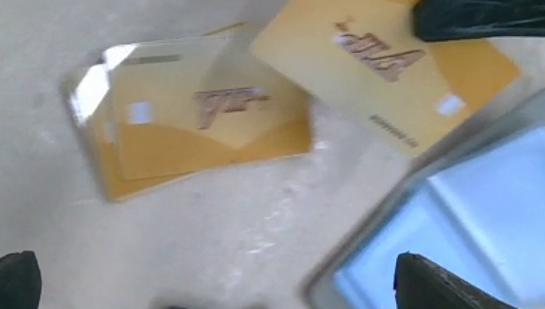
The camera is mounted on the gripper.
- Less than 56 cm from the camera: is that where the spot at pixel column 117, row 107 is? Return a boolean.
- true
